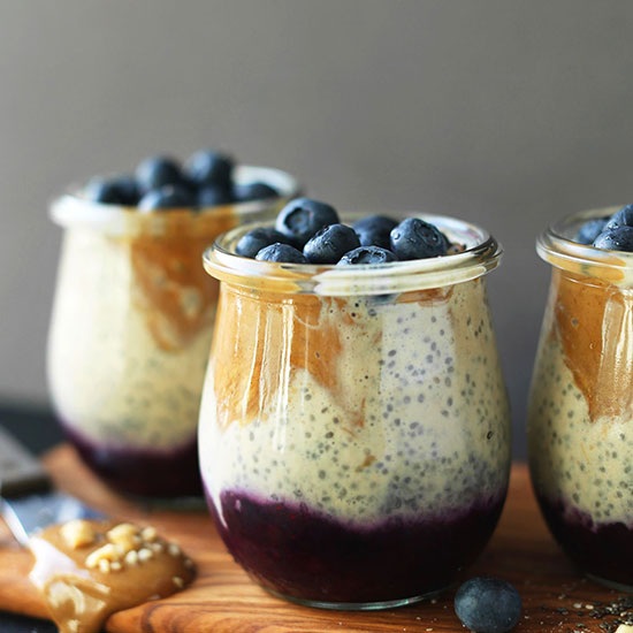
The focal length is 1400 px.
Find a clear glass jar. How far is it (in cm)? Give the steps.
Pixel: (355, 422)
Edges: (344, 605), (365, 267)
Size in the image = sqrt((365 - 344)^2 + (605 - 267)^2) = 339 px
Actual size: about 7.8 cm
Distance = focal length * actual size / size in the image = 1400 * 7.8 / 339 = 32.2 cm
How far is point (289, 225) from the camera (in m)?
0.348
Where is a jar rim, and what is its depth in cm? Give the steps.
Pixel: (359, 274)
Edges: (207, 272), (500, 256)
Size in the image = sqrt((500 - 207)^2 + (272 - 256)^2) = 293 px
Actual size: about 6.6 cm
Distance = focal length * actual size / size in the image = 1400 * 6.6 / 293 = 31.5 cm
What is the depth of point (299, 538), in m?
0.326
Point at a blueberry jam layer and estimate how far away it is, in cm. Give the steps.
Pixel: (350, 548)
Edges: (226, 543), (479, 550)
Size in the image = sqrt((479 - 226)^2 + (550 - 543)^2) = 253 px
Actual size: about 6.0 cm
Distance = focal length * actual size / size in the image = 1400 * 6.0 / 253 = 33.2 cm
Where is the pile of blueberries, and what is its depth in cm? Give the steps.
Pixel: (341, 239)
Edges: (242, 237), (449, 242)
Size in the image = sqrt((449 - 242)^2 + (242 - 237)^2) = 207 px
Actual size: about 4.9 cm
Distance = focal length * actual size / size in the image = 1400 * 4.9 / 207 = 33.1 cm
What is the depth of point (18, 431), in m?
0.519
